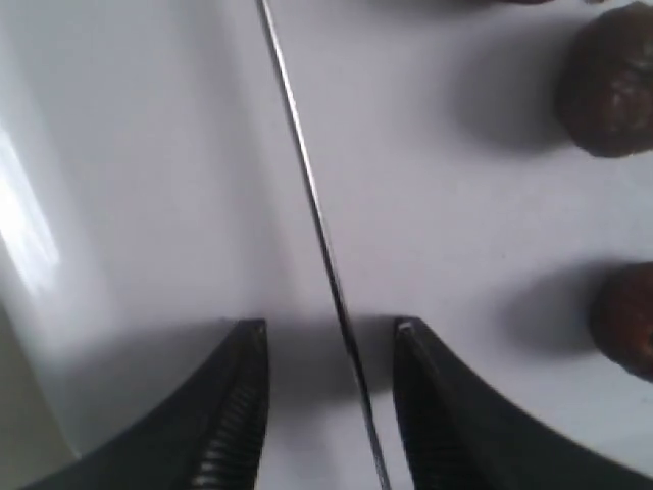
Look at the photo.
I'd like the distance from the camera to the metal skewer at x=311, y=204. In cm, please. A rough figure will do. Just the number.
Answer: 11
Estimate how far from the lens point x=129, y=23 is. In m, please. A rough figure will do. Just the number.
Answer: 0.10
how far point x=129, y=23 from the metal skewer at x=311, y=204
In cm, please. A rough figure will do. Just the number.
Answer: 5
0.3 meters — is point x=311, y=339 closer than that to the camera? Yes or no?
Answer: yes
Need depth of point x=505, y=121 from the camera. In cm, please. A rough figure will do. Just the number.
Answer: 11
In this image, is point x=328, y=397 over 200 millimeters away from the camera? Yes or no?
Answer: no
